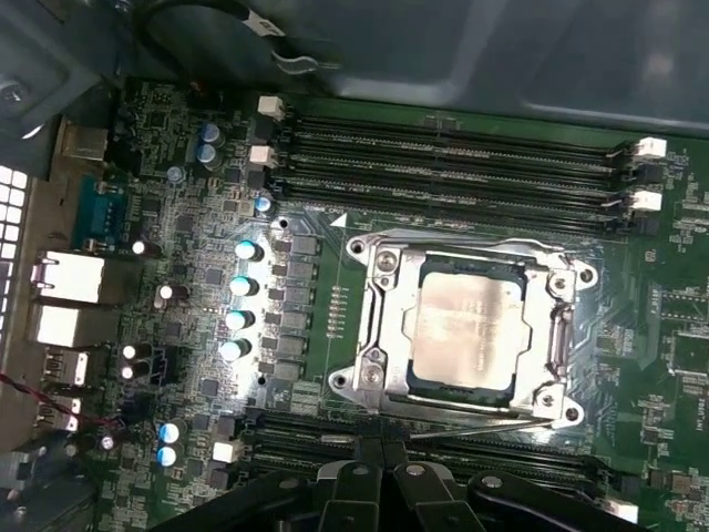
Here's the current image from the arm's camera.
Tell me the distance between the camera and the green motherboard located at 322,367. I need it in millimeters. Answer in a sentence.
The range from the camera to the green motherboard located at 322,367 is 184 mm.

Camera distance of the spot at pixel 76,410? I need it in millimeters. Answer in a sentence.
The spot at pixel 76,410 appears at a camera distance of 172 mm.

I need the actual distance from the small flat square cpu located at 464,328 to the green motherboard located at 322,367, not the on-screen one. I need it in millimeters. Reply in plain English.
Straight-line distance, the small flat square cpu located at 464,328 to the green motherboard located at 322,367: 60 mm.

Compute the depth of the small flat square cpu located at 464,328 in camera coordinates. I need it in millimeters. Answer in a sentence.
From where the picture was taken, the small flat square cpu located at 464,328 is about 174 mm away.

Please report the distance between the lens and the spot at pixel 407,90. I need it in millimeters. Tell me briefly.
The spot at pixel 407,90 sits 185 mm from the camera.

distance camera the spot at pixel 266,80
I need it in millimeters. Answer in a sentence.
The picture puts the spot at pixel 266,80 at a depth of 186 mm.

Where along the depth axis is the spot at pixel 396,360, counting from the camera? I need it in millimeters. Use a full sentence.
The camera's distance to the spot at pixel 396,360 comes out to 176 mm.

